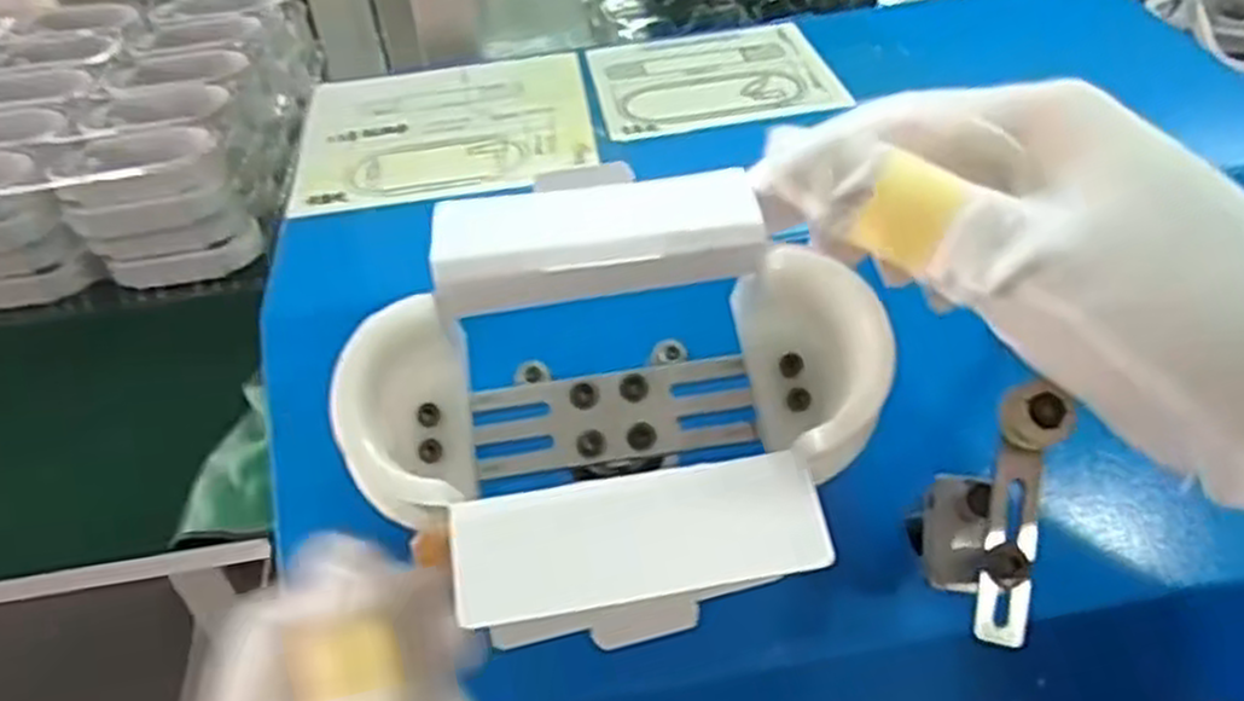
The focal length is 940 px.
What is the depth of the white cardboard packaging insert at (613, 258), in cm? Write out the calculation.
Edge pixels: (578, 188), (647, 603)
True size: about 9.8 cm
Size in pixels = sqrt((647 - 578)^2 + (603 - 188)^2) = 421 px
Distance = focal length * true size / size in pixels = 940 * 9.8 / 421 = 21.9 cm
